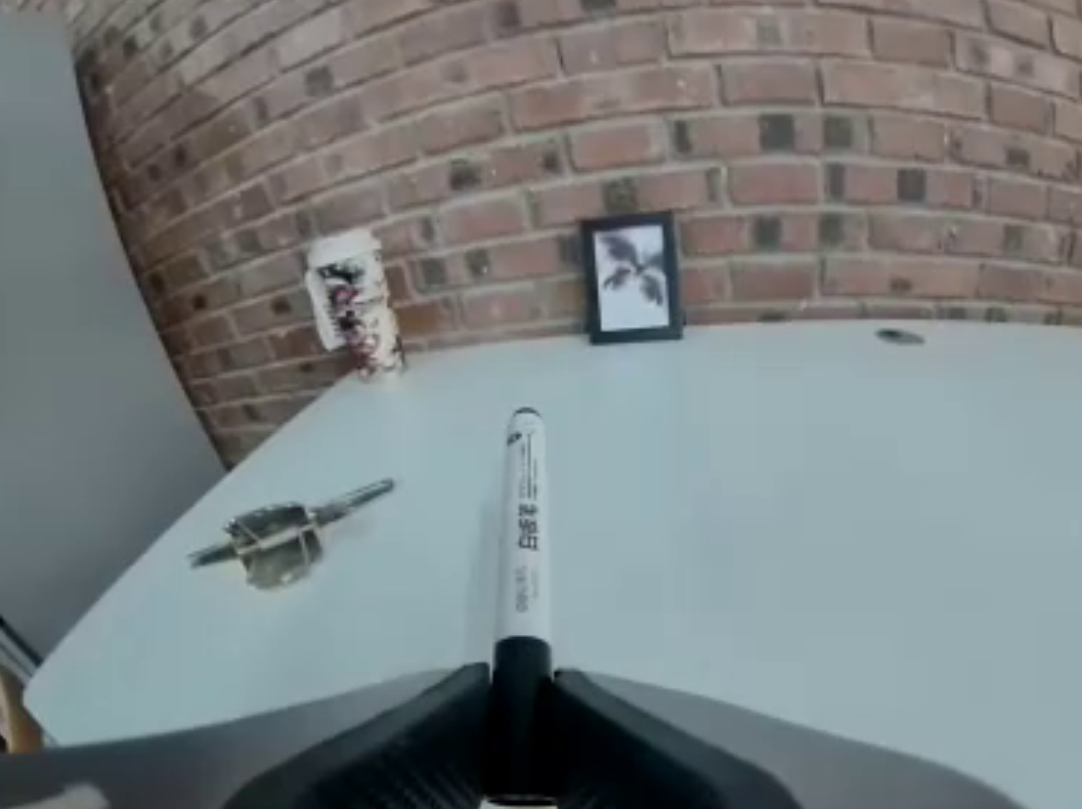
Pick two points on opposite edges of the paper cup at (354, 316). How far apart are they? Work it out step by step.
Actual size ≈ 16.8 cm
Endpoints: (336, 236), (368, 374)
Size in the image = √((368 − 336)² + (374 − 236)²) = 142 px
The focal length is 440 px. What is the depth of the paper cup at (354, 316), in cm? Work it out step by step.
Distance from the camera = focal length × actual size / size in the image = 440 × 16.8 / 142 = 52.1 cm
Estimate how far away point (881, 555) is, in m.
0.194
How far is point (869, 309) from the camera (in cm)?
46.4
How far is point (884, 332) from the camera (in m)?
0.422
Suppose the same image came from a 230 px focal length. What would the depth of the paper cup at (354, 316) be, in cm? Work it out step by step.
Distance from the camera = focal length × actual size / size in the image = 230 × 16.8 / 142 = 27.2 cm
